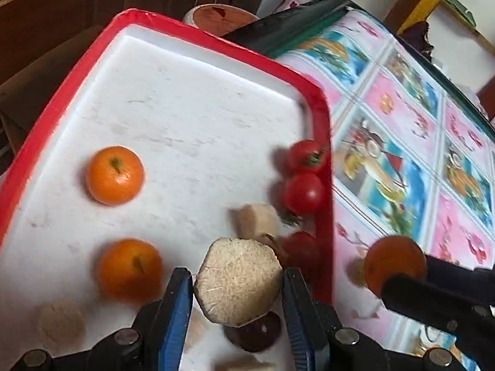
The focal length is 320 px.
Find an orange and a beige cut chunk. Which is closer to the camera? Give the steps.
Orange: pixel (116, 170), depth ≈ 16.4 cm
Beige cut chunk: pixel (239, 277), depth ≈ 11.2 cm
Compare the depths: 11.2 < 16.4
Closer: beige cut chunk
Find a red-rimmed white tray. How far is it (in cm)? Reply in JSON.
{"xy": [207, 111], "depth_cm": 24.6}
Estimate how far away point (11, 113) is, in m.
0.49
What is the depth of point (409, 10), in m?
1.11
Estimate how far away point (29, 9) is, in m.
0.58
